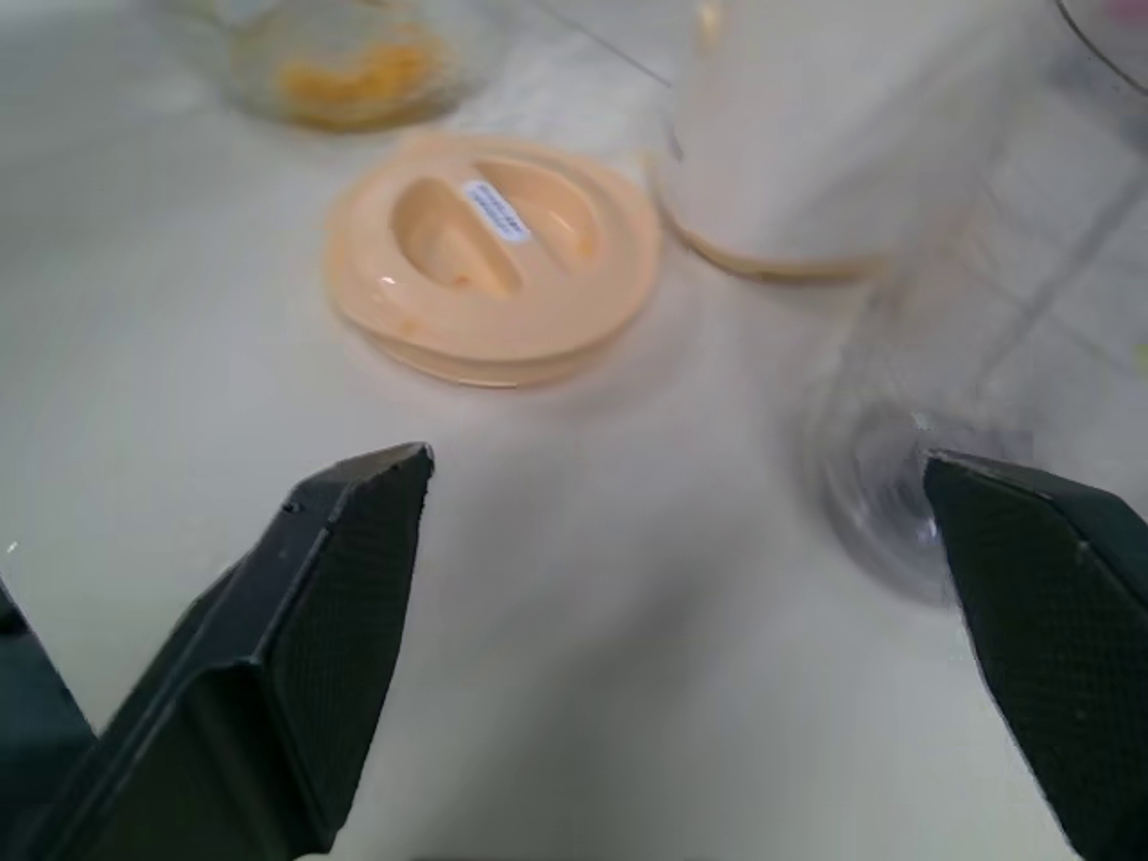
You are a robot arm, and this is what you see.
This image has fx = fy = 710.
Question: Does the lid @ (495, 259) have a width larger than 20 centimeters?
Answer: No.

